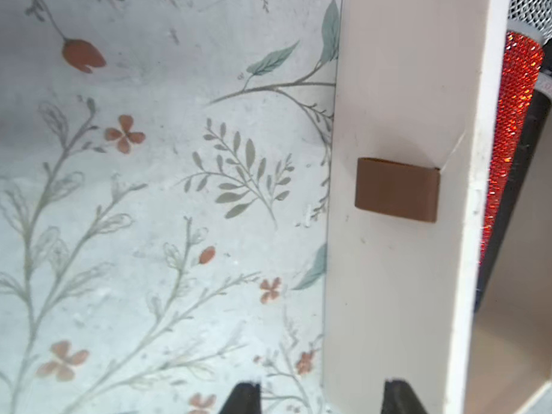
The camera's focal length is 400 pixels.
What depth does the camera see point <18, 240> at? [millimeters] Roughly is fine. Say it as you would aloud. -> one hundred thirty-nine millimetres
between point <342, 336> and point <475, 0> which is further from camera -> point <342, 336>
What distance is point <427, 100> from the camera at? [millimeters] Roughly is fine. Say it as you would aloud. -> one hundred forty-two millimetres
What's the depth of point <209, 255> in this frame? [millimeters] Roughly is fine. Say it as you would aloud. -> one hundred seventy-two millimetres
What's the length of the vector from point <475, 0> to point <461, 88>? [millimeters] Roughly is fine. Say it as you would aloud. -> twenty-seven millimetres
